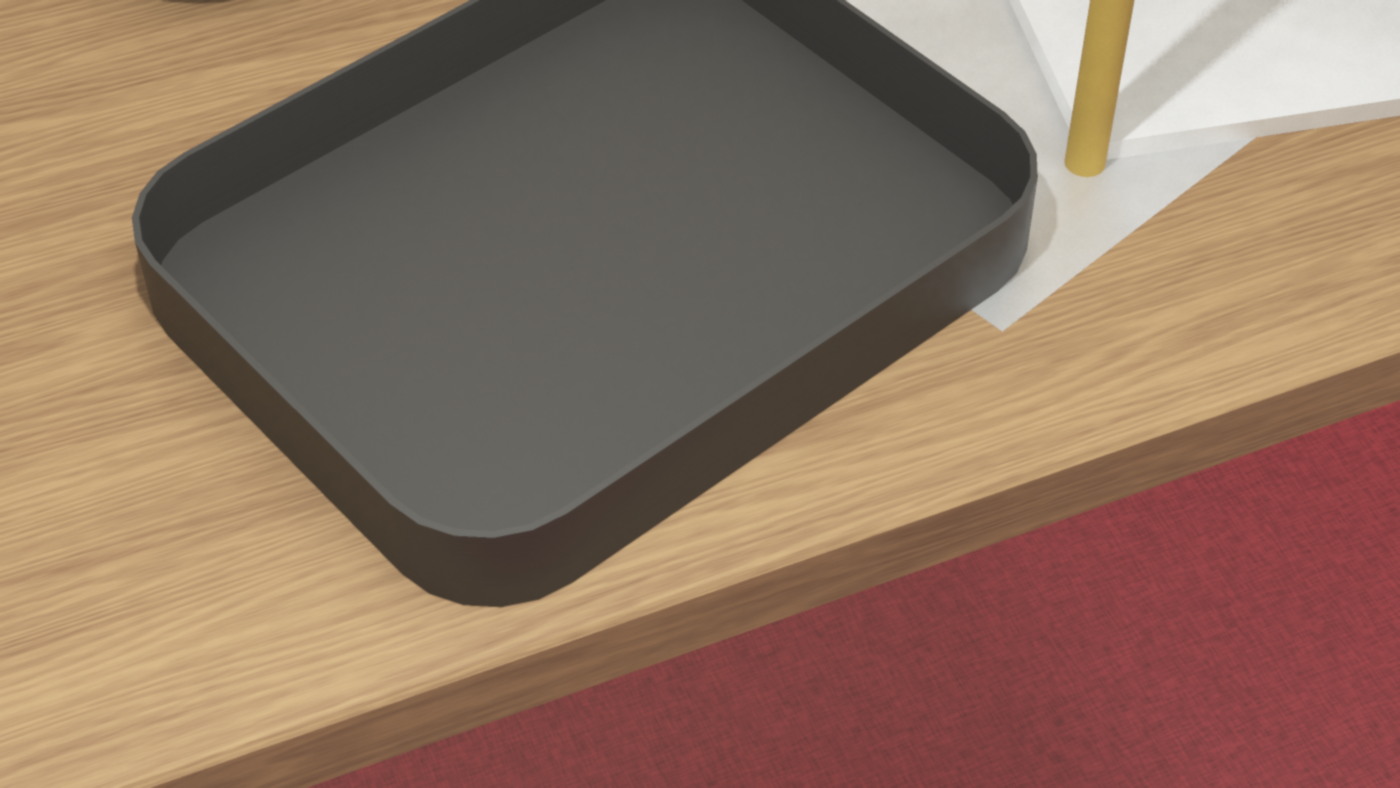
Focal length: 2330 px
Operator: Give the depth of the tray near (577, 263) relative to the camera. Report lengths in millimeters.
Robot: Maybe 745 millimetres.
Operator: What's the distance from my viewpoint to the spot at pixel (51, 128), in millimeters?
Robot: Roughly 792 millimetres from the viewpoint.
Operator: Given the spot at pixel (556, 365) and the spot at pixel (694, 660), return the one farther from the camera.
Robot: The spot at pixel (694, 660).
